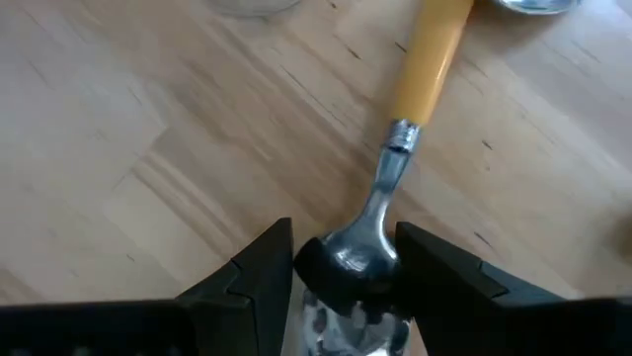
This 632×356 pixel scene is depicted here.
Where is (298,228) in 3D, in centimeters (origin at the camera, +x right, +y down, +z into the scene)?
(-0.8, 1.8, 11.3)

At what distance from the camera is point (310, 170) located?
0.373 ft

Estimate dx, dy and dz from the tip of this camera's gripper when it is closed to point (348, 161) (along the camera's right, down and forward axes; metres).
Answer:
(-0.001, -0.024, 0.005)

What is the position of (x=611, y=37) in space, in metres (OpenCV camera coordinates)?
(0.105, -0.051, 0.115)

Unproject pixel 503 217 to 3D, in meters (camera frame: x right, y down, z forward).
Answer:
(0.065, 0.014, 0.113)

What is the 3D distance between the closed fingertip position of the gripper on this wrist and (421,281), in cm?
3.0

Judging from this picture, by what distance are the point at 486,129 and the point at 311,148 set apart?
0.06 metres

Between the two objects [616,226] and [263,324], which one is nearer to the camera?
[263,324]

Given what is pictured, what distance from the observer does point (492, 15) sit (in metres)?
0.12

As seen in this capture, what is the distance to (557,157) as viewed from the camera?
11.4 centimetres

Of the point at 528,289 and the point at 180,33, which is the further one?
the point at 180,33

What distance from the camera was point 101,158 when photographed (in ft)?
0.37

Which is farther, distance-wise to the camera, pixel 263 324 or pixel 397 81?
pixel 397 81

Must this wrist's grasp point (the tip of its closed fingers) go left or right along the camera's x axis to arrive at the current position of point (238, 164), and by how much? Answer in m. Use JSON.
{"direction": "left", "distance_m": 0.040}

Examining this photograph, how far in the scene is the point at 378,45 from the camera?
0.12 meters

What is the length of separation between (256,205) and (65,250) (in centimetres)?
7.0

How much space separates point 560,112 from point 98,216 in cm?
17.0

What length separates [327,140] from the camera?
0.374ft

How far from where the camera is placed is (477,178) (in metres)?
0.11

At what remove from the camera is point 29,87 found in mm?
114

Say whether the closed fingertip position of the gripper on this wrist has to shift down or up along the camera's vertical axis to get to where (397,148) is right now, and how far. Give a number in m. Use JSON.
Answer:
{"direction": "up", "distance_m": 0.028}

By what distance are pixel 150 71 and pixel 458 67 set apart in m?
0.11

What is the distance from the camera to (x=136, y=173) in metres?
0.11

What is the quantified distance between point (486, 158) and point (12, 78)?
0.568 feet

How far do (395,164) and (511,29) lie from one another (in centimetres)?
6.8
